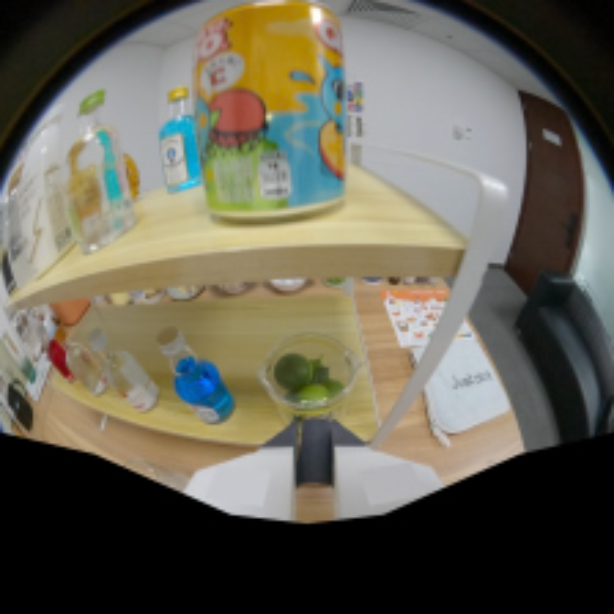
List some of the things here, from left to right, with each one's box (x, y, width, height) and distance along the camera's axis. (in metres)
clear glass bottle: [88, 329, 71, 82], 0.156 m
clear glass bottle: [156, 326, 80, 99], 0.156 m
blue liquid bottle: [159, 88, 44, 104], 0.121 m
white drawstring bag: [425, 340, 85, 107], 0.337 m

